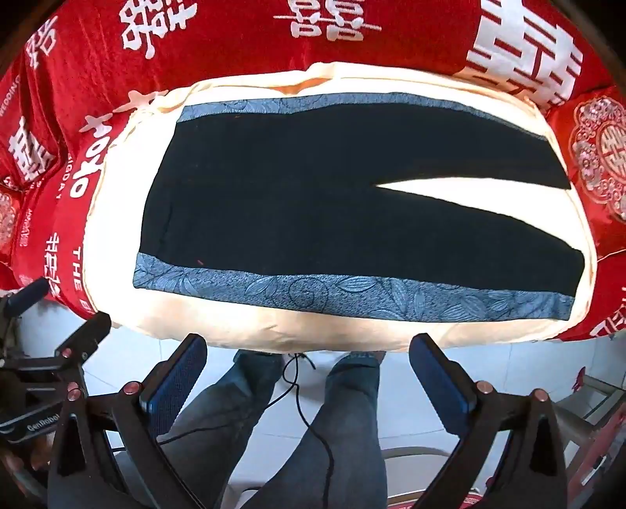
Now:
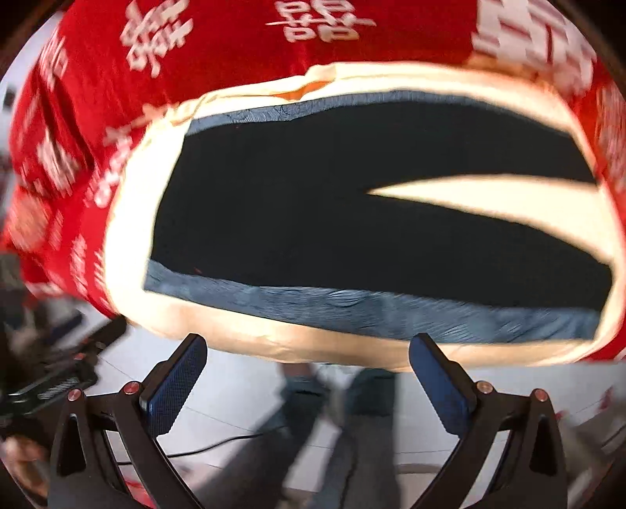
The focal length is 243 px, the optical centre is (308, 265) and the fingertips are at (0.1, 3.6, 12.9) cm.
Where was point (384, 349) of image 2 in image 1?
[391, 331]
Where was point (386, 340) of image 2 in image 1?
[393, 323]
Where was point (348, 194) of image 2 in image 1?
[350, 189]
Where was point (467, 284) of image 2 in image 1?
[461, 269]
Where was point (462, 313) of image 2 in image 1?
[458, 295]
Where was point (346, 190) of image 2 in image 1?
[348, 185]
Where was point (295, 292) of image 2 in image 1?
[310, 280]
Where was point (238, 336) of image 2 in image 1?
[244, 330]
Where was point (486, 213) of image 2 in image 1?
[478, 206]
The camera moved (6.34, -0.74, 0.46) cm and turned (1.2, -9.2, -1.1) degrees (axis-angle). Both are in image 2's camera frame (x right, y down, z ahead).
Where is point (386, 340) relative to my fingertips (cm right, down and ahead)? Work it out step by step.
In image 1: (393, 323)
Lens distortion: small
Corrected for the turn = (393, 323) rotated by (-1.2, 9.2, 1.1) degrees = (439, 335)
Parallax in x = 439 - 386 = 53 px
Pixels from centre = 439 - 308 = 131 px
Depth = (focal length * move right - pixels from centre * move ahead) / parallax = (243 * 6.34 - 131 * 0.46) / 53 = (1540.62 - 60.26) / 53 = 1480.36 / 53 = 27.9 cm
Right of the camera ≈ 9.6 cm
Down from the camera ≈ 9.3 cm
Offset = (right, down, depth) - fingertips = (9.6, 9.3, 27.9) - (0.1, 3.6, 12.9) = (9.5, 5.7, 15.0) cm
Between the fingers? no
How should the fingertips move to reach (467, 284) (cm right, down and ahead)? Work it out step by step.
In image 1: (461, 269)
Lens distortion: too large to triangulate
Estimated depth ≈ 23.5 cm
Right of the camera ≈ 18.3 cm
Down from the camera ≈ 2.2 cm
Offset = (right, down, depth) - fingertips = (18.3, 2.2, 23.5) - (0.1, 3.6, 12.9) = (18.2, -1.4, 10.6) cm
Between the fingers? no
